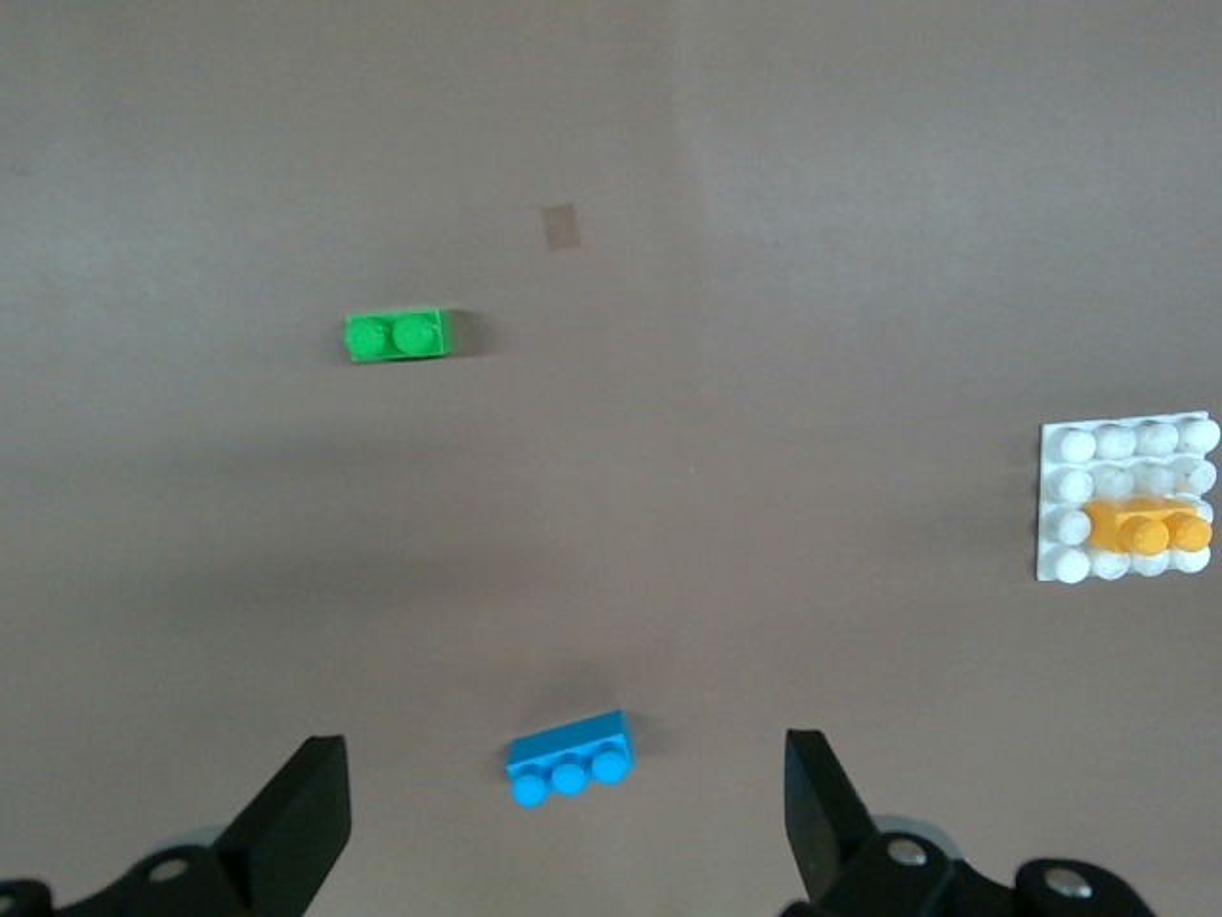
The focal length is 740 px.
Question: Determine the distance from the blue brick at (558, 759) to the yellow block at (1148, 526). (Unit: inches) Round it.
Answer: Around 18 inches

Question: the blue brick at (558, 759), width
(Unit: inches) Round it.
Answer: Around 2 inches

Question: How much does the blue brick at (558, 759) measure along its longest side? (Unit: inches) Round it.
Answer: Around 4 inches

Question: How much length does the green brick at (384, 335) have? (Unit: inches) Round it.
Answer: Around 3 inches

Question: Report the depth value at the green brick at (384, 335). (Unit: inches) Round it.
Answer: Around 20 inches

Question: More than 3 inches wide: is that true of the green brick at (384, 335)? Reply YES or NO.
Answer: NO

